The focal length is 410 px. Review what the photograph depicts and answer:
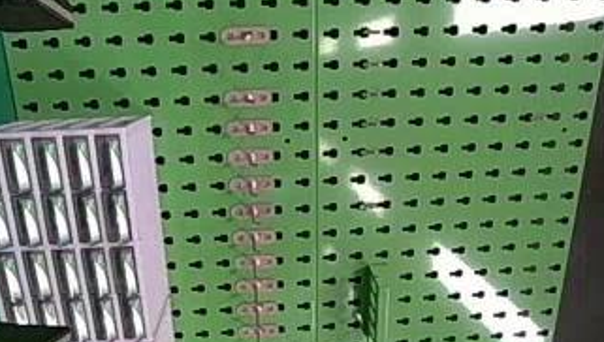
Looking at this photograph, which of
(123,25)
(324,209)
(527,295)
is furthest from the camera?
(527,295)

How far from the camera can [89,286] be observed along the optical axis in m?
0.555

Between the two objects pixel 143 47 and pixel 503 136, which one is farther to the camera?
pixel 503 136

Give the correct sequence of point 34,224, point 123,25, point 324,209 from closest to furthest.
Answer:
point 34,224
point 123,25
point 324,209

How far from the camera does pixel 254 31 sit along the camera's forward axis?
0.644m

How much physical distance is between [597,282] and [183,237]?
0.898 meters

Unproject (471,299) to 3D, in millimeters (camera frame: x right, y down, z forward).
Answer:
(331, 254, 827)

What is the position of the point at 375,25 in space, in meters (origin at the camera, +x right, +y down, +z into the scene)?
(0.117, -0.235, 0.669)

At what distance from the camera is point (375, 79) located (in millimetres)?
693

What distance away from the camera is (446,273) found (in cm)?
80.4

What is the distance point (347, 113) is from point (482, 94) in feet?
0.774

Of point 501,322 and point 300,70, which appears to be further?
point 501,322

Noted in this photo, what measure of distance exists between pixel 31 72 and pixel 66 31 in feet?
0.327

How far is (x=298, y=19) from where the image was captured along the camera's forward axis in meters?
0.652

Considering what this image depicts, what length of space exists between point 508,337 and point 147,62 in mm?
874

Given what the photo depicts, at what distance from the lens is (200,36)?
637 mm

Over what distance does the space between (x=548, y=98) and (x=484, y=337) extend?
1.579 feet

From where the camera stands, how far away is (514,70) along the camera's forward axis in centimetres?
72.1

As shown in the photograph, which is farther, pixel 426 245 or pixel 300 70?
pixel 426 245

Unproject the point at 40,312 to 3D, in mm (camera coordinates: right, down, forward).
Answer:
(-385, 209, 560)

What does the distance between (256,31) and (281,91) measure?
0.337ft

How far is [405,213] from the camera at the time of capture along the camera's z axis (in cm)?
76.1

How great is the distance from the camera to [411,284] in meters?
0.801
